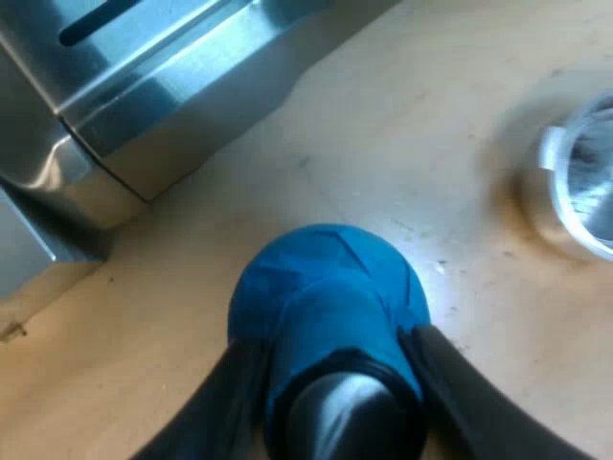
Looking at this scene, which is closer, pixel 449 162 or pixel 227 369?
pixel 227 369

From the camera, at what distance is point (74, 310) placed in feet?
0.663

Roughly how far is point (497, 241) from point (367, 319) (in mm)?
129

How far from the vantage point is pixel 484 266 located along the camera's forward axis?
218 mm

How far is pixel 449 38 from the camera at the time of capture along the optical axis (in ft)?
0.712

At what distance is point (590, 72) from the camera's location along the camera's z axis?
0.223 m

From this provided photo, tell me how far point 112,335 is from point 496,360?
0.139 meters

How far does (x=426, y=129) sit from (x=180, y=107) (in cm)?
9.8

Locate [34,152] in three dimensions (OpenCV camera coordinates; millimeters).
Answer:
(-71, -23, 150)

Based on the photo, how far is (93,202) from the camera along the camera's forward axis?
16.6 cm

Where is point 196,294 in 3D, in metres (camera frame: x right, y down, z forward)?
(-0.042, 0.018, 0.206)

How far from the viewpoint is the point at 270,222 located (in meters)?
0.209

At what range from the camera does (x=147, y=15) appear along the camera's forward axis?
14.9 cm

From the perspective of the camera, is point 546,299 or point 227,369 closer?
point 227,369

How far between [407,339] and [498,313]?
0.394 ft

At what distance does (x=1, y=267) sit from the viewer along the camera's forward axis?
152 mm

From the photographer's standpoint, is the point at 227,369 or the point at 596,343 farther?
the point at 596,343

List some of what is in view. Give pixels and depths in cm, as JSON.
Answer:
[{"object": "wooden table", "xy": [412, 144], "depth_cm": 21.5}, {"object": "metal holder", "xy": [578, 182], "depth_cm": 19.7}, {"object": "blue tamper", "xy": [326, 287], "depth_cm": 12.1}, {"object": "espresso machine", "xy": [163, 86], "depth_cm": 15.3}]
